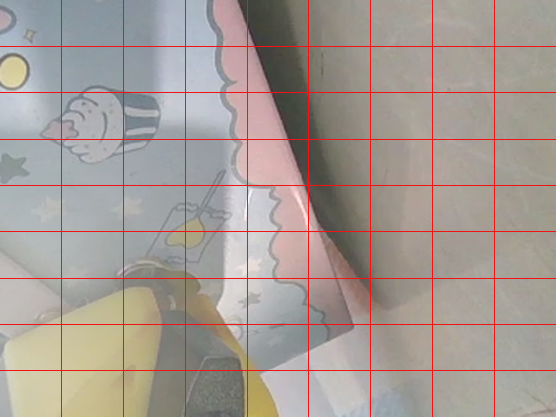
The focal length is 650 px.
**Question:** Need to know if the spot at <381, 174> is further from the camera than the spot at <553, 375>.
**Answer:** Yes

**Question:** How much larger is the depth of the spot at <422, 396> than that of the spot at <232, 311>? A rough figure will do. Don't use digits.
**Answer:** Thirty-two millimetres

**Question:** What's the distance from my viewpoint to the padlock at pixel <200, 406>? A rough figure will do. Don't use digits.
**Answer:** One hundred twenty-four millimetres

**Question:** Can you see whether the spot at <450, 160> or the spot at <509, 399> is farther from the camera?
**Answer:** The spot at <509, 399>

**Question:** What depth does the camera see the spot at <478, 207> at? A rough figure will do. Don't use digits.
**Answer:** Ninety-eight millimetres

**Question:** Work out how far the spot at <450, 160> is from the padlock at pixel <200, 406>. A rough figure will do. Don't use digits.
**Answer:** Sixty-seven millimetres

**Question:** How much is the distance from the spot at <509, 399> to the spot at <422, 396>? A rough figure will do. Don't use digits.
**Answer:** Seventy-seven millimetres

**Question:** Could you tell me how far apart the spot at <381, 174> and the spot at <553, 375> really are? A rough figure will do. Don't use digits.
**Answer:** Fifty-four millimetres

